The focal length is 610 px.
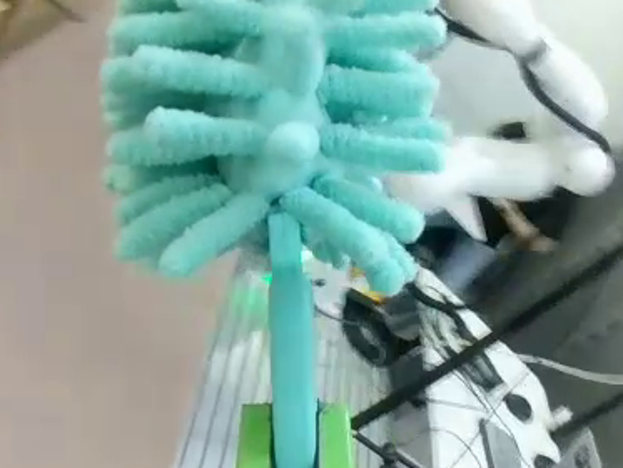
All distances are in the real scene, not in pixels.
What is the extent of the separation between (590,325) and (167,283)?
314.8cm

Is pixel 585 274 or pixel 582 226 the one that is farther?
pixel 582 226

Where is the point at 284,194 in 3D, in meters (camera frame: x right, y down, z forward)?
(-0.005, -0.008, 0.125)

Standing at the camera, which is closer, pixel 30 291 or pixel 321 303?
pixel 30 291

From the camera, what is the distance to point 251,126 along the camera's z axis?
118mm

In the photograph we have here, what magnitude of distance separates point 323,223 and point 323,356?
1.026 metres

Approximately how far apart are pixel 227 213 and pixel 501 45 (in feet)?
2.685

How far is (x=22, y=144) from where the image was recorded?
0.673 meters

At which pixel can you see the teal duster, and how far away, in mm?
(278,77), 118 mm

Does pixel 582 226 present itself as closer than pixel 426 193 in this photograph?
No

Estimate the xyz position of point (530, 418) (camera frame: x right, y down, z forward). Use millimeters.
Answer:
(562, 460, 1425)

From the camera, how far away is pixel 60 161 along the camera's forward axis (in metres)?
0.708

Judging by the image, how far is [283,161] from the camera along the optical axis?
11.8 centimetres

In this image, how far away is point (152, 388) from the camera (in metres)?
0.605

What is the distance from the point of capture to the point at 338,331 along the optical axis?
1214 millimetres

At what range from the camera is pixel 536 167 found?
3.518ft

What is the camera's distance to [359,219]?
131mm

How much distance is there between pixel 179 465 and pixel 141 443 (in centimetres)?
5.5
